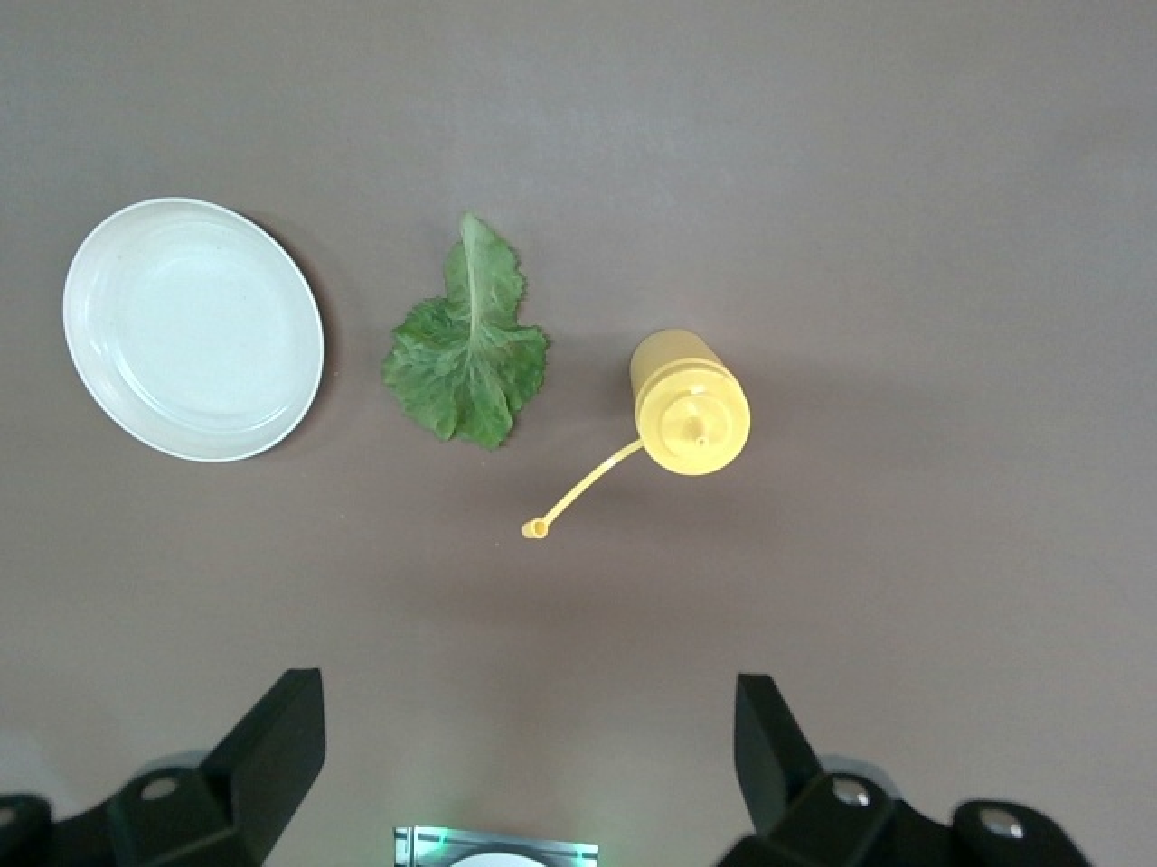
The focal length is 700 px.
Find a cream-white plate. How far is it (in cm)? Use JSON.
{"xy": [192, 329], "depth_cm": 54.2}
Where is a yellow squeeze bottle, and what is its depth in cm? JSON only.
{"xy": [689, 403], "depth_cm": 37.2}
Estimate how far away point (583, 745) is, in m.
0.634
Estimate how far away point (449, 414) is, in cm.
54.2
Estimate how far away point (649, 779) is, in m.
0.641
